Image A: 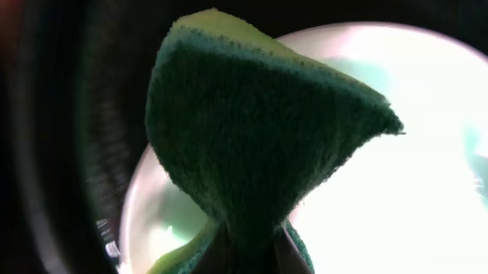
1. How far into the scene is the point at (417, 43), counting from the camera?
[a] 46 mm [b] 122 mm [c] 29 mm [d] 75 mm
b
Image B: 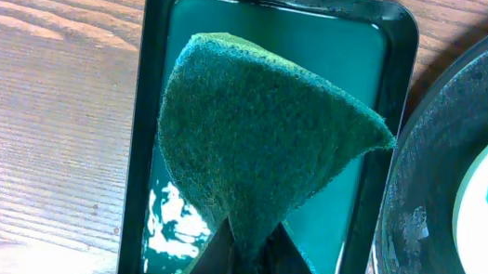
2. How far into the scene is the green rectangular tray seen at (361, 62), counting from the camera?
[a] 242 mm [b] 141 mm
a
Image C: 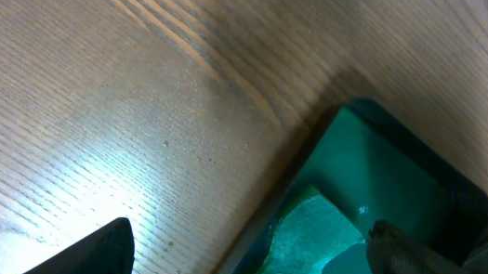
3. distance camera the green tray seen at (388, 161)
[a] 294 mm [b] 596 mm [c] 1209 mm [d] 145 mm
a
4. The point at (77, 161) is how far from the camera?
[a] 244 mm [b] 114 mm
a
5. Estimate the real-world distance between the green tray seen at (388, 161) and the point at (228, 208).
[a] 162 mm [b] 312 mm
a
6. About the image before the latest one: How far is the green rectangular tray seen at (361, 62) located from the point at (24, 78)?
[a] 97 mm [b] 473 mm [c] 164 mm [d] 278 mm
d
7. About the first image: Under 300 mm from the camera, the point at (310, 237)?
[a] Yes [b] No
a
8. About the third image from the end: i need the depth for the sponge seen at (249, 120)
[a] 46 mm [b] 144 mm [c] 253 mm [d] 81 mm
d
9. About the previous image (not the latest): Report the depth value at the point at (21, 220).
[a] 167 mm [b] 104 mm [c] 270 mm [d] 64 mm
c
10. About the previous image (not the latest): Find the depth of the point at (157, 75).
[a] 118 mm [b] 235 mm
b
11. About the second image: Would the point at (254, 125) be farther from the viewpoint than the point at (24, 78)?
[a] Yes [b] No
b
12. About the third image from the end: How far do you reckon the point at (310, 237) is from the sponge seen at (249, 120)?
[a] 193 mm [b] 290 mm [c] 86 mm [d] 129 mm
c
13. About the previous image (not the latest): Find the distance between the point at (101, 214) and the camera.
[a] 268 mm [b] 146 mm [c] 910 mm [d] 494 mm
a
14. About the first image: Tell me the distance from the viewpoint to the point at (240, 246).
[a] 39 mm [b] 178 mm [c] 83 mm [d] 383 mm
c
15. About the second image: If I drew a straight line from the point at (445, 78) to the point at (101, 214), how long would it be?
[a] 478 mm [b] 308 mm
b
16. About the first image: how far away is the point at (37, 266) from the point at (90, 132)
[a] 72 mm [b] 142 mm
a
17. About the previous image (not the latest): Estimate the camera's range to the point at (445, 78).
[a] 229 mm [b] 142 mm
a
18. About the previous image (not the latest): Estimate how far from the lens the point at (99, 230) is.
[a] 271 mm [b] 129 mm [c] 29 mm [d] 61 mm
a
